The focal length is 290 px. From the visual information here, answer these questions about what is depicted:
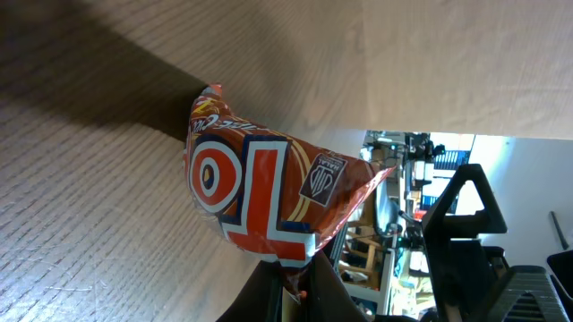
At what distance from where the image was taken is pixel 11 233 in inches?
4.07

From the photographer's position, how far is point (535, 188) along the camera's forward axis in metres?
2.820

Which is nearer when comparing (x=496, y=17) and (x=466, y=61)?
(x=496, y=17)

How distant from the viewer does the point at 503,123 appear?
643 mm

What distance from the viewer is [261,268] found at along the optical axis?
0.258 ft

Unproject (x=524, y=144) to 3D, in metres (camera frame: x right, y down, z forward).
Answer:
(2.176, -0.156, 2.655)

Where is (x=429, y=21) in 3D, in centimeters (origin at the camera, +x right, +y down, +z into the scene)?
(28.1, -28.0, 57.5)

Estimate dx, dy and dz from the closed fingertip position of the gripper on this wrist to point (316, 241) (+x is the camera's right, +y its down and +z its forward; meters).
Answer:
(0.008, -0.013, -0.019)

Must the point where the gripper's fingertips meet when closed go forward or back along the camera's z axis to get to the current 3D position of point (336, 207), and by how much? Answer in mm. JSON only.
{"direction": "back", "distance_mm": 18}

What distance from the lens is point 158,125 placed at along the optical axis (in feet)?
0.521

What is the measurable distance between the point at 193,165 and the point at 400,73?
660 mm

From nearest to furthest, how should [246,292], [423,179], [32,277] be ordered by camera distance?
[246,292], [32,277], [423,179]

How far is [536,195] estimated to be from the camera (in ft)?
9.356

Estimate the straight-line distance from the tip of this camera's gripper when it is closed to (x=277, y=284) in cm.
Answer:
2.1

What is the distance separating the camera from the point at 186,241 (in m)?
0.186

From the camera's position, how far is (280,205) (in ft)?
0.262

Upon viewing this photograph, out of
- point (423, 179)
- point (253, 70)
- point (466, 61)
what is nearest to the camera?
point (253, 70)

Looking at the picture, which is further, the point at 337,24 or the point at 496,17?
the point at 496,17

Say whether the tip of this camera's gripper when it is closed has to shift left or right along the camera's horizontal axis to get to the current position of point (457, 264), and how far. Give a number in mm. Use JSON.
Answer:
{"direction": "right", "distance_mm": 137}

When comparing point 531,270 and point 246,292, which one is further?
point 531,270

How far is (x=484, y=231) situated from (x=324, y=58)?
0.296 m

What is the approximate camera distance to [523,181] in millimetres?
2832

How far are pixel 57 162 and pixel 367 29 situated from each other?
64.3 cm

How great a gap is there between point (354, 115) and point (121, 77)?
54.8cm

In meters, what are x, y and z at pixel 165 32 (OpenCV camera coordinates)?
(-0.068, -0.071, 0.159)

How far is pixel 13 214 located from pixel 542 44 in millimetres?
752
